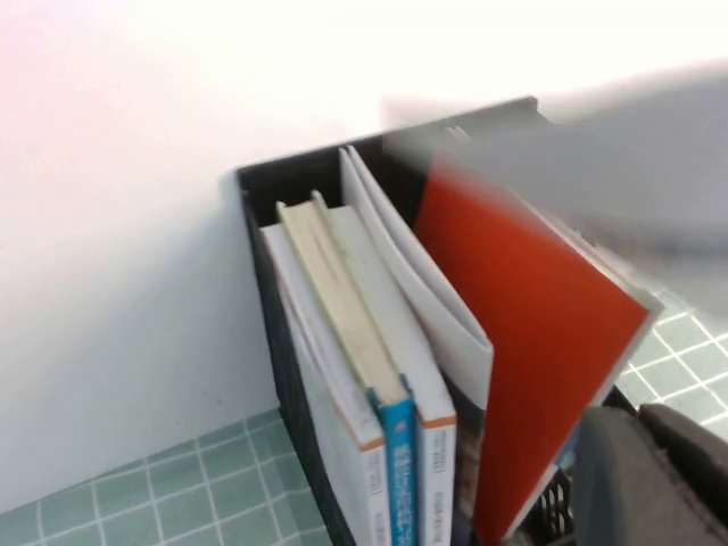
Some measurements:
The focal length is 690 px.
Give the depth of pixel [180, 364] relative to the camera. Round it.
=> I'd say 24 inches.
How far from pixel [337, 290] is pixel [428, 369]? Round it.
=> Straight line: 3 inches.
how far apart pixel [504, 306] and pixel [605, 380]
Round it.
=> Around 4 inches, point to point.
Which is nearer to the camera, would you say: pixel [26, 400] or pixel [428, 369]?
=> It's pixel [428, 369].
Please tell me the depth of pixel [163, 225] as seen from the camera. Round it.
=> Roughly 20 inches.
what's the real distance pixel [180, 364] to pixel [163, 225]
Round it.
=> Approximately 6 inches.
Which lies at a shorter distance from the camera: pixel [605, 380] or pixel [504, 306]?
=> Pixel [605, 380] is closer to the camera.
